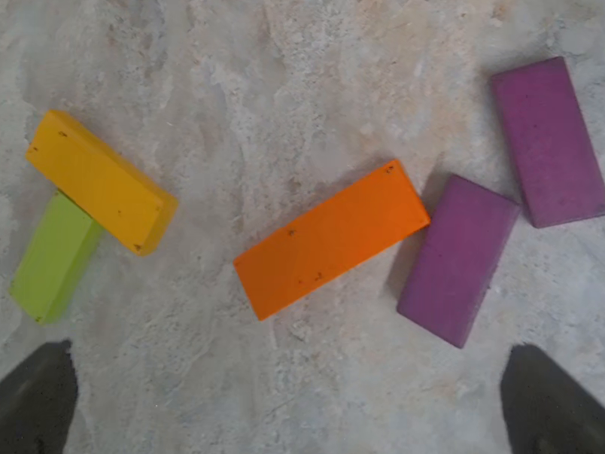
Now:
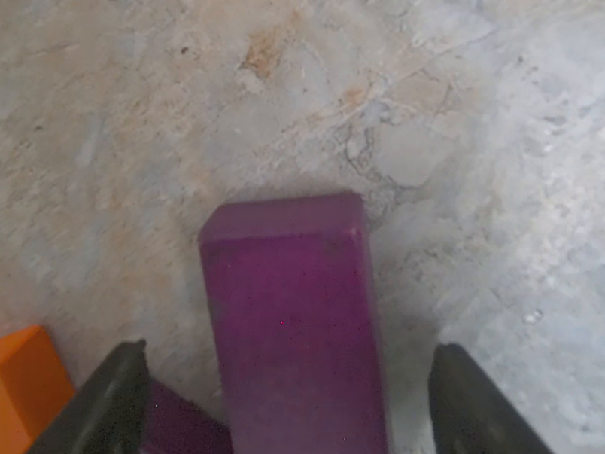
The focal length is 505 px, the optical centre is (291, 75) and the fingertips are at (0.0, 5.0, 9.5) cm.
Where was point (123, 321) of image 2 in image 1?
[441, 150]
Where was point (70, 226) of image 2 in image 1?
[411, 106]
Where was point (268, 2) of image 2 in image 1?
out of view
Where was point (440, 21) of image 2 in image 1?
out of view
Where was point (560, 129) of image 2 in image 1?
out of view
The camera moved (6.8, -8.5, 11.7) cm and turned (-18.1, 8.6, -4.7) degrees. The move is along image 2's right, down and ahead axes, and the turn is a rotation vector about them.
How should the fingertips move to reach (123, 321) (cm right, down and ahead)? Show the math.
Same point in image 1: (441, 150)
Lens distortion: small
Corrected for the turn = (441, 150) rotated by (18.1, -8.6, 4.7) degrees = (361, -2)
Shift in y = -2 - 321 = -323 px
Pixels from centre = -2 - 75 = -77 px
Depth = (focal length × move down - pixels from centre × move ahead) / shift = (505 × (-8.5) - (-77) × 11.7) / (-323) = (-4292.5 - (-900.9)) / (-323) = -3391.6 / (-323) = 10.5 cm
Right of the camera ≈ -3.5 cm
Down from the camera ≈ 4.8 cm
Offset = (right, down, depth) - fingertips = (-3.5, 4.8, 10.5) - (0.0, 5.0, 9.5) = (-3.5, -0.2, 1.0) cm
Would the fingertips close on that exact spot? maybe
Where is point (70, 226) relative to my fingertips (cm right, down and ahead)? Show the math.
Same point in image 1: (411, 106)
Lens distortion: small
Corrected for the turn = (411, 106) rotated by (18.1, -8.6, 4.7) degrees = (339, -49)
Shift in y = -49 - 226 = -275 px
Pixels from centre = -49 - 75 = -124 px
Depth = (focal length × move down - pixels from centre × move ahead) / shift = (505 × (-8.5) - (-124) × 11.7) / (-275) = (-4292.5 - (-1450.8)) / (-275) = -2841.7 / (-275) = 10.3 cm
Right of the camera ≈ -4.5 cm
Down from the camera ≈ 2.9 cm
Offset = (right, down, depth) - fingertips = (-4.5, 2.9, 10.3) - (0.0, 5.0, 9.5) = (-4.5, -2.1, 0.8) cm
Would the fingertips close on that exact spot? no
